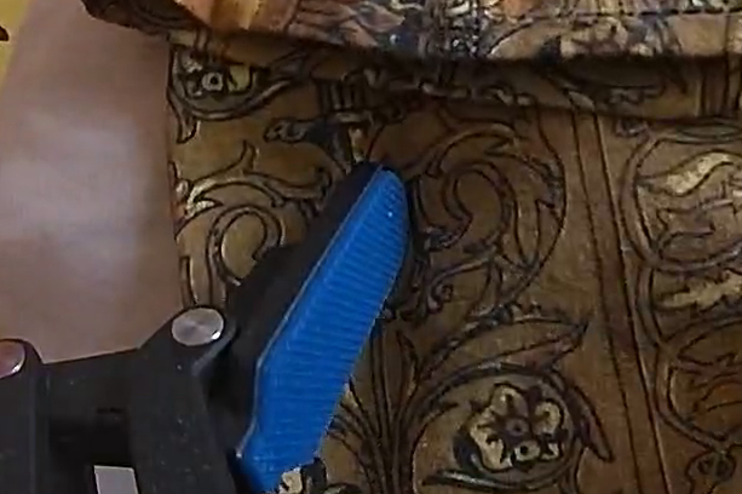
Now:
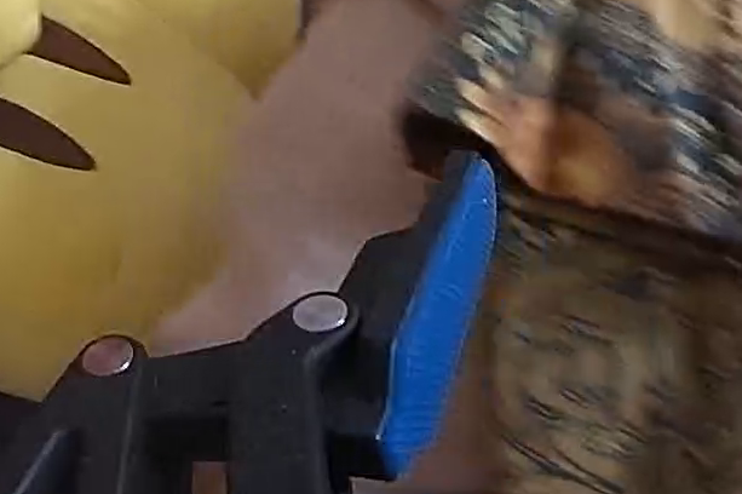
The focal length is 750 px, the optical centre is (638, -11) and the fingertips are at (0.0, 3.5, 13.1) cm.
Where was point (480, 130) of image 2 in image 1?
out of view
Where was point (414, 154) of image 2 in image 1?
out of view
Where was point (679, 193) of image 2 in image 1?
[344, 3]
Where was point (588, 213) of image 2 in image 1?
[257, 43]
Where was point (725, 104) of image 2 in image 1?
out of view
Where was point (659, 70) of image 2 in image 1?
out of view
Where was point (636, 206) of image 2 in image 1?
[295, 24]
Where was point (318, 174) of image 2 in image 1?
[47, 47]
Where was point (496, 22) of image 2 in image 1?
out of view
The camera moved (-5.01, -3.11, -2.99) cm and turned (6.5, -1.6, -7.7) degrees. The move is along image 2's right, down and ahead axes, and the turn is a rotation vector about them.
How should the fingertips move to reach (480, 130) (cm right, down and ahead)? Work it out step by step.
Match in image 1: out of view, so can't triangulate
Depth ≈ 13.3 cm
Right of the camera = (x − centre x) × depth / focal length = (480 − 638) × 13.3 / 750 = -2.8 cm
Down from the camera = (y − centre y) × depth / focal length = (130 − (-11)) × 13.3 / 750 = 2.5 cm
From the fingertips = (right, down, depth) − fingertips = (-2.8, 2.5, 13.3) − (0.0, 3.5, 13.1) = (-2.8, -1.0, 0.2) cm
Is that point where the fingertips would close? maybe
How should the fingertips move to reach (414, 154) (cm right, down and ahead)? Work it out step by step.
Match in image 1: out of view, so can't triangulate
Depth ≈ 13.6 cm
Right of the camera ≈ -4.3 cm
Down from the camera ≈ 3.1 cm
From the fingertips = (right, down, depth) − fingertips = (-4.3, 3.1, 13.6) − (0.0, 3.5, 13.1) = (-4.3, -0.4, 0.5) cm
Is that point where the fingertips would close? maybe
